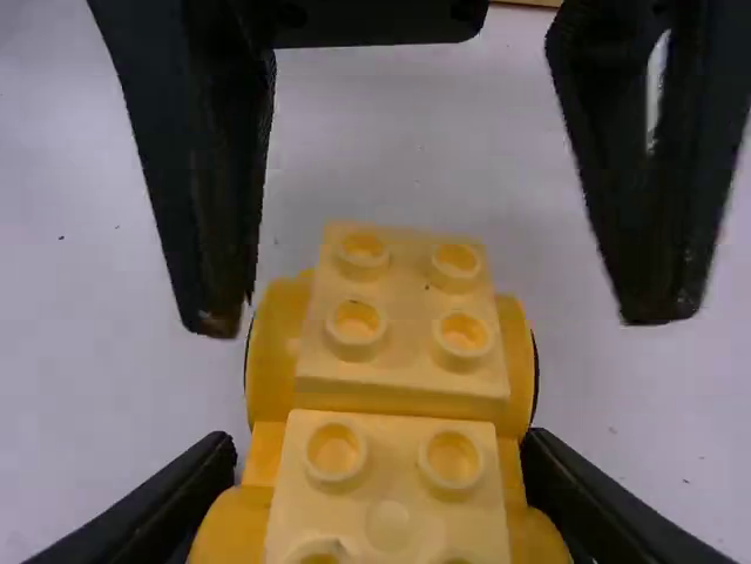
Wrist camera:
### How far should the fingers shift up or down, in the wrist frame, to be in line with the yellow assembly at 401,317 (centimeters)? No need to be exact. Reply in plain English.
A correction of 4 centimetres up.

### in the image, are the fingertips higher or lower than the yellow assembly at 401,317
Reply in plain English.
The fingertips are lower in the image.

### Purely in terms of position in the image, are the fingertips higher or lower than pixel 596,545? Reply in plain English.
In the image, the fingertips appear higher than pixel 596,545.

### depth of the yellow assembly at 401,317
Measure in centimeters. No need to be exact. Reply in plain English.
Around 7 centimetres.

